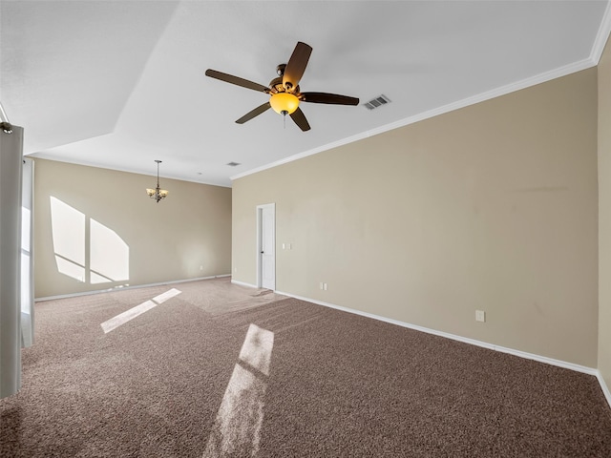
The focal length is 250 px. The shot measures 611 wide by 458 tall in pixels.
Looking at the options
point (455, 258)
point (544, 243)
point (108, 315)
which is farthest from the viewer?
point (108, 315)

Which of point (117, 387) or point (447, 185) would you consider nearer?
point (117, 387)

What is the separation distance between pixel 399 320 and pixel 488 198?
2.08 meters

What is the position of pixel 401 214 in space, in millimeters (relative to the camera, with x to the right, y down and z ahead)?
(1466, -226, 3846)

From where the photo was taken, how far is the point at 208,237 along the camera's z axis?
26.8 ft

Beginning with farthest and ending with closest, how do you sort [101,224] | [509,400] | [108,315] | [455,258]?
[101,224]
[108,315]
[455,258]
[509,400]

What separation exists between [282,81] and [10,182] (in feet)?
7.69

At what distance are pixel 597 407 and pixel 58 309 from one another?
24.3ft

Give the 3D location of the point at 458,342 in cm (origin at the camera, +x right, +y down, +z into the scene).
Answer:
(197, 146, 324)

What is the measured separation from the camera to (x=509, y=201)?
293 cm

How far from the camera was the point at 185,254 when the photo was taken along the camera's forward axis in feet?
25.0

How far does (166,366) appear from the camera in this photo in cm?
268

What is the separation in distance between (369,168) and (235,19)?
288cm

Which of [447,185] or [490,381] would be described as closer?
[490,381]

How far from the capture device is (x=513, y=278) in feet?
9.46

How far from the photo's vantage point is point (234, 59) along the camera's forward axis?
8.11ft

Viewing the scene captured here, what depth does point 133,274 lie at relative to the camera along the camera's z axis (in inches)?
260

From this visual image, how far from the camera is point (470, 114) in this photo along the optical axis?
323 cm

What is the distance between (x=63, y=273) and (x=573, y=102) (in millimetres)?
8956

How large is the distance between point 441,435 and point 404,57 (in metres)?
3.21

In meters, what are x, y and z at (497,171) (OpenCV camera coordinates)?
(2.30, -0.69, 3.01)

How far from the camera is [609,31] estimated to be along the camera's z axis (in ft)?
6.82

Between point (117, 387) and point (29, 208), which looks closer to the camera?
point (117, 387)
